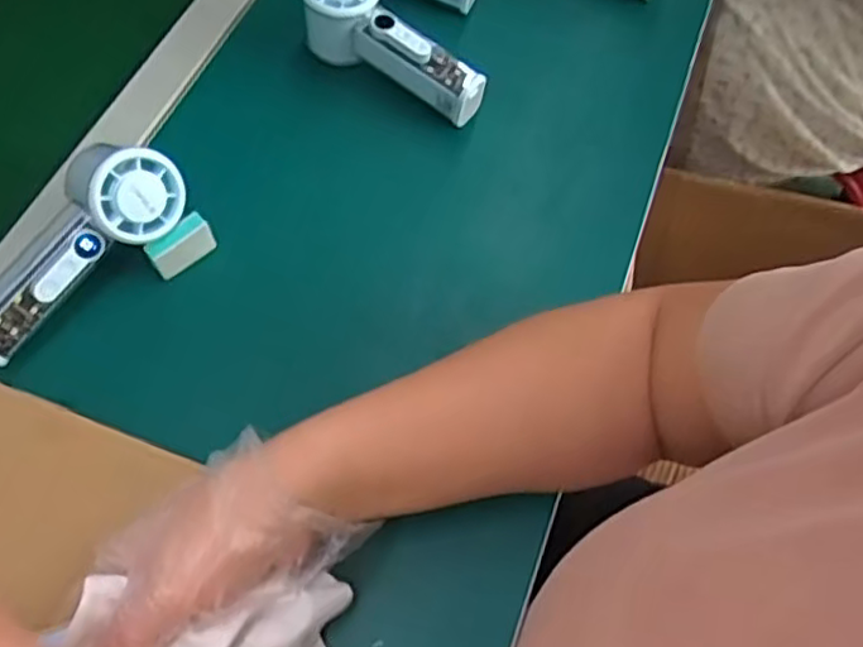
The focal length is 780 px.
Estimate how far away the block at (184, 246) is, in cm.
49.8
